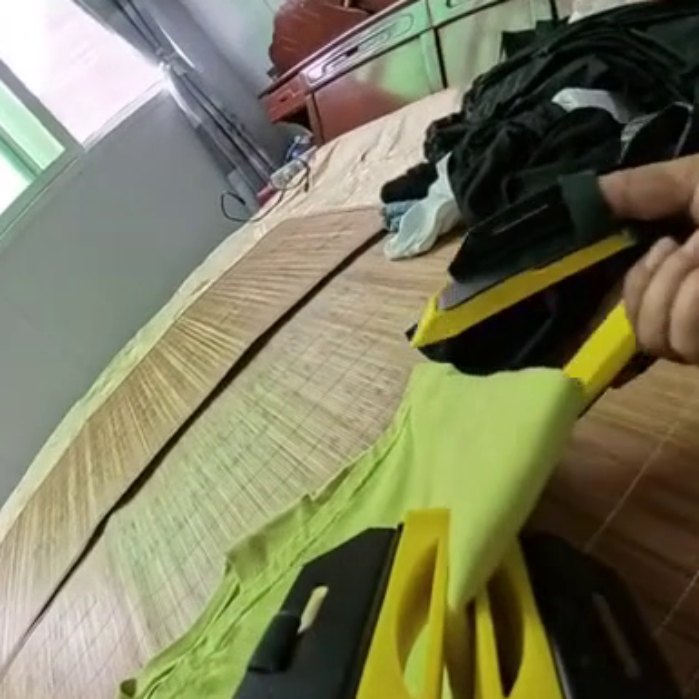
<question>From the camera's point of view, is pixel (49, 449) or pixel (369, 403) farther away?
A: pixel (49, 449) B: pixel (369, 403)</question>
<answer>A</answer>
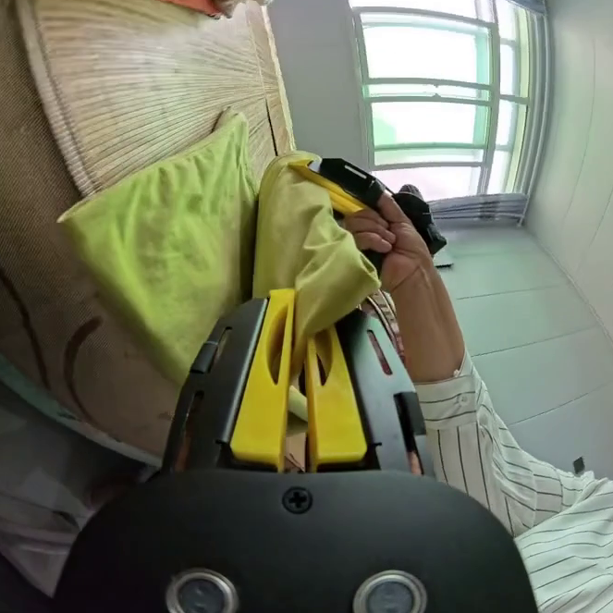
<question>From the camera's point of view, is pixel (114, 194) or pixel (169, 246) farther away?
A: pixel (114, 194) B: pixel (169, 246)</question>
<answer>B</answer>
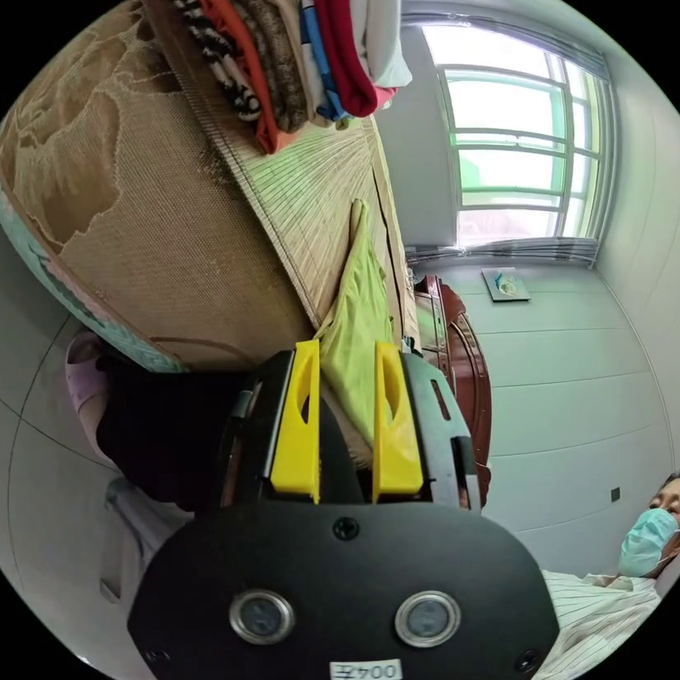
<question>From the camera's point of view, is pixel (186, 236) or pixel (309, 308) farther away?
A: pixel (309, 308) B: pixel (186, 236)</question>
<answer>A</answer>
